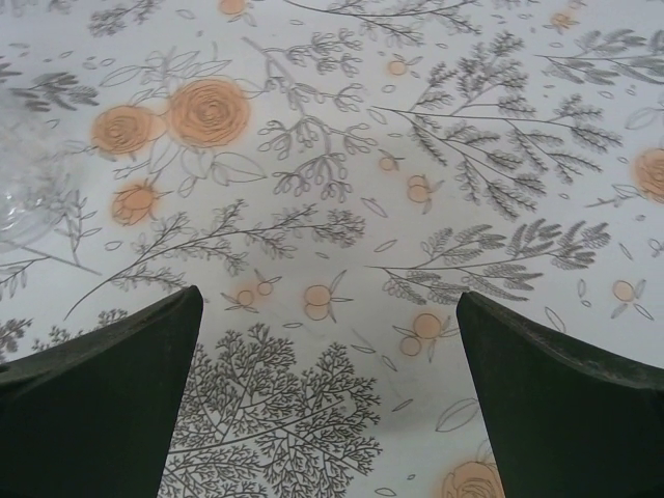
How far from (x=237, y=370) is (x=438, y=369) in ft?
0.268

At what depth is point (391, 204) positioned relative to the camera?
0.186m

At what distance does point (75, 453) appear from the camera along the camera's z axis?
0.078 m

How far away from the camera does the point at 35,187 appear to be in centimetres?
18.3

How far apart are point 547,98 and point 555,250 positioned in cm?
8.1

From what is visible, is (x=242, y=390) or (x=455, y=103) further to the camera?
(x=455, y=103)

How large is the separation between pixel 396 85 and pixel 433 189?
58 mm

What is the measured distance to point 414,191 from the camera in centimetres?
18.8

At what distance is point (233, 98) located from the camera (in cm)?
19.9

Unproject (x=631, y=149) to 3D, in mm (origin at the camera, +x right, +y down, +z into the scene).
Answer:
(146, -48, 198)

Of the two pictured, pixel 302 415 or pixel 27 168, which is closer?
pixel 302 415

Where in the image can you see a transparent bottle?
(23, 192)

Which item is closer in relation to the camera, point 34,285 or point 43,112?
point 34,285

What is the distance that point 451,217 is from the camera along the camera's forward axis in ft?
0.608

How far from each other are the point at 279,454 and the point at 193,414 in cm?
3.7

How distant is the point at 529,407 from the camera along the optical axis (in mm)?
96

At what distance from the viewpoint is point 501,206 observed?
0.188m

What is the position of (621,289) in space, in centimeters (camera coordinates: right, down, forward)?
(12.7, 1.9, 17.9)
